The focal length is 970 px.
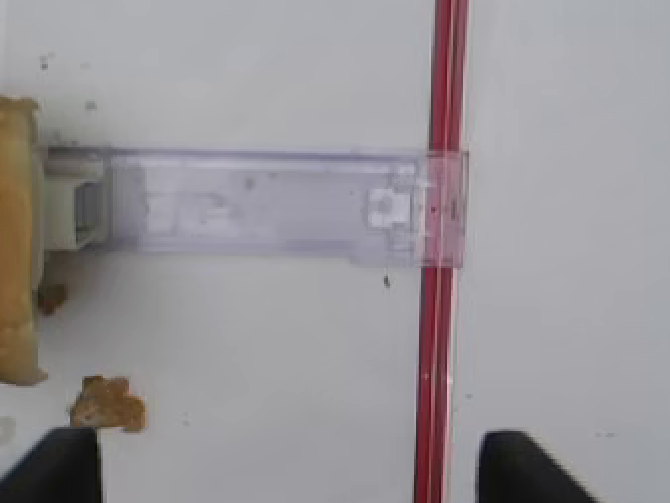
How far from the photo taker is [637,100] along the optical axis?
31.7cm

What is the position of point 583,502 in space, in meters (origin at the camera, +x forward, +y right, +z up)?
(0.099, 0.025, -0.025)

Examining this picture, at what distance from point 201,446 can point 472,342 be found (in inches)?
3.88

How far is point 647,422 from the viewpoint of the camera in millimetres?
335

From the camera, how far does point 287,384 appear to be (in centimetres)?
33.0

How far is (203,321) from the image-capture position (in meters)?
0.325

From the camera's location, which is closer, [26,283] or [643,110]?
[26,283]

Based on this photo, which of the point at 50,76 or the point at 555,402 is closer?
the point at 50,76

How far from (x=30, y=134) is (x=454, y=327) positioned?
0.153 metres

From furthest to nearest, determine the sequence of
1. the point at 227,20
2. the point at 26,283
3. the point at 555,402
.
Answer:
1. the point at 555,402
2. the point at 227,20
3. the point at 26,283

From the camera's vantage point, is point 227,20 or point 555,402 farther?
point 555,402

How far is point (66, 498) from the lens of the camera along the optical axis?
10.1 centimetres

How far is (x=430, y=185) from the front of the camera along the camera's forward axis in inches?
12.57

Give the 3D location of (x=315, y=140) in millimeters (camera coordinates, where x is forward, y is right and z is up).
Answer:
(316, -7, 36)

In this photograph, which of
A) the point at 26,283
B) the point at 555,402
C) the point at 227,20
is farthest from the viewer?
the point at 555,402

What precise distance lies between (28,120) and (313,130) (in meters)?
0.097

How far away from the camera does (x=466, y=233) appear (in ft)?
1.057

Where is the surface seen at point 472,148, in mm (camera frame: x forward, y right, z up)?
(318, 45, 34)

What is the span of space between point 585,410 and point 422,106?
117 millimetres

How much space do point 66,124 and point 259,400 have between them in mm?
112

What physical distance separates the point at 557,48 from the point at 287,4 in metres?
0.087

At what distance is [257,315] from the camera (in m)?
0.325

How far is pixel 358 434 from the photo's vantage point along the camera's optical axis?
333 mm
